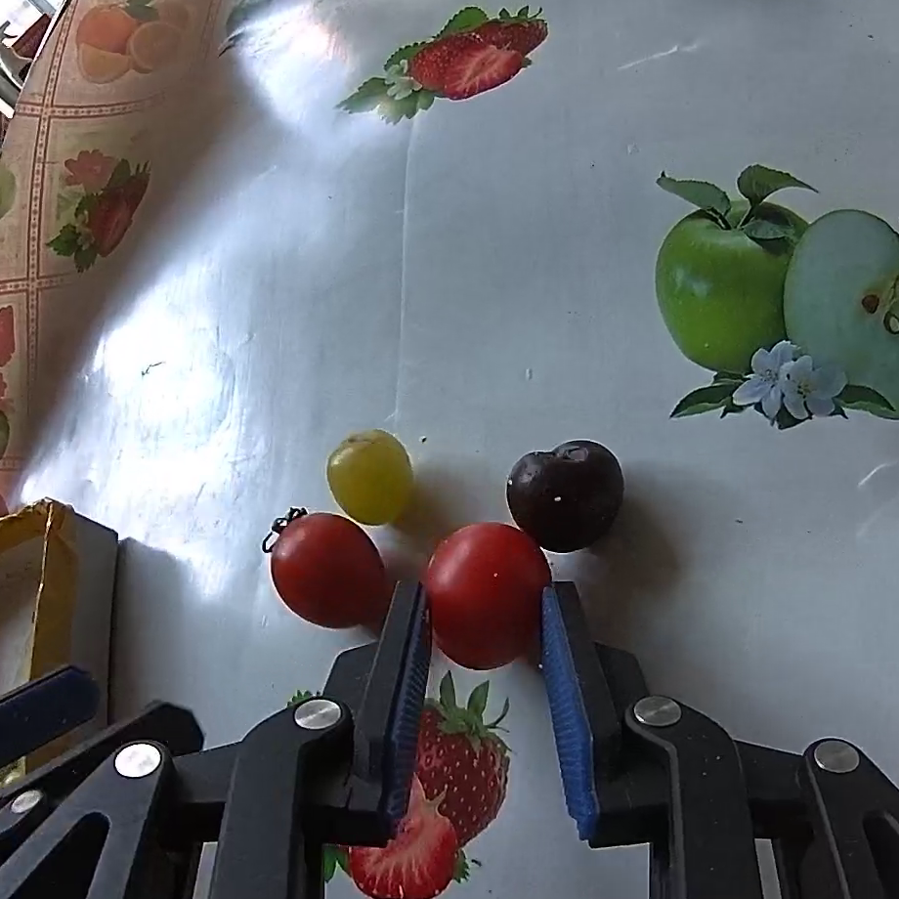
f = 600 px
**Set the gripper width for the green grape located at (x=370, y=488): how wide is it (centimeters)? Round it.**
2 centimeters

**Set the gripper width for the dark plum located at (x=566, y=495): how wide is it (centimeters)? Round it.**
3 centimeters

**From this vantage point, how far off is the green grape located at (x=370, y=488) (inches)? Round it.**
6 inches

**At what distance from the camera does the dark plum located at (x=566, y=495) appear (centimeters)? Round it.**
13 centimeters

